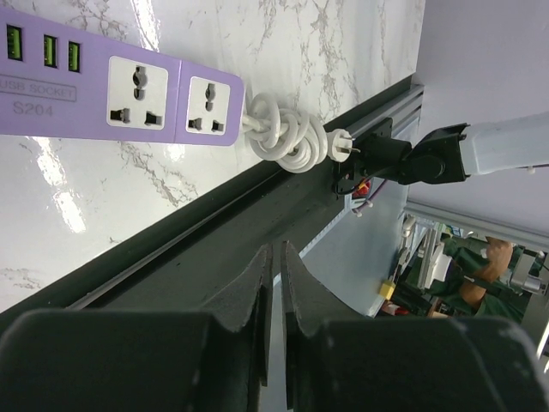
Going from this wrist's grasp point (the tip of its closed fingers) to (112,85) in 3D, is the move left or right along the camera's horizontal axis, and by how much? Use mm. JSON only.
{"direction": "left", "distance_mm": 81}

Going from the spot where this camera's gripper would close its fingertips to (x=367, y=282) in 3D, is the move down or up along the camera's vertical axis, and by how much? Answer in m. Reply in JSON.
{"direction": "down", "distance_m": 0.155}

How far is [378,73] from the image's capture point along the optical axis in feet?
1.671

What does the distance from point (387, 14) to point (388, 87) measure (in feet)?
0.371

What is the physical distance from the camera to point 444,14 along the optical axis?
0.636 meters

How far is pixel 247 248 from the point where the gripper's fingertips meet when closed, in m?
0.202

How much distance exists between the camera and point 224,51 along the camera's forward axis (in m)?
0.257

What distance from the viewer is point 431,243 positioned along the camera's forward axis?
4.457 feet

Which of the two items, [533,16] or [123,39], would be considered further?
[533,16]

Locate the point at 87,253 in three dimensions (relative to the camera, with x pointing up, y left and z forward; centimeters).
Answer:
(-2.9, 12.2, 21.2)

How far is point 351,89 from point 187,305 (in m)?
0.338

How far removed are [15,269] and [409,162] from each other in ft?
1.438

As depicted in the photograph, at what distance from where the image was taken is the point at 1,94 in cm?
13.2

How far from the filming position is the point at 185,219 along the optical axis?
27.8 centimetres

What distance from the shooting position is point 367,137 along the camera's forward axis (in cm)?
50.8

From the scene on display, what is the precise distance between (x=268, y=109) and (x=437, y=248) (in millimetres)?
1338

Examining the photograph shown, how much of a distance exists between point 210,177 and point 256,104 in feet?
0.237

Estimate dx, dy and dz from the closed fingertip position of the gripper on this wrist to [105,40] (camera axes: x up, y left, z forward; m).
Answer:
(0.097, 0.080, 0.008)

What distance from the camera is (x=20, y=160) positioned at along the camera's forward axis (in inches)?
6.66

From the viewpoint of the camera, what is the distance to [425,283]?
1.467m

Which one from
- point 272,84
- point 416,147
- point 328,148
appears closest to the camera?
point 272,84

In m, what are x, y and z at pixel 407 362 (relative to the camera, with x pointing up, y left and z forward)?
(-0.015, -0.012, 0.031)

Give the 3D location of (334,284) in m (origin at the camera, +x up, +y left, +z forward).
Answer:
(-0.136, -0.096, 0.592)

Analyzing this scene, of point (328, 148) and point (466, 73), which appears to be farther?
point (466, 73)

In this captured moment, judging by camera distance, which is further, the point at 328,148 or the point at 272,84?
the point at 328,148

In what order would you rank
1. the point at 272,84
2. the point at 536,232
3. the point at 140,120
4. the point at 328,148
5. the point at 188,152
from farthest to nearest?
the point at 536,232
the point at 328,148
the point at 272,84
the point at 188,152
the point at 140,120

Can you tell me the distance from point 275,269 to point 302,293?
22 millimetres
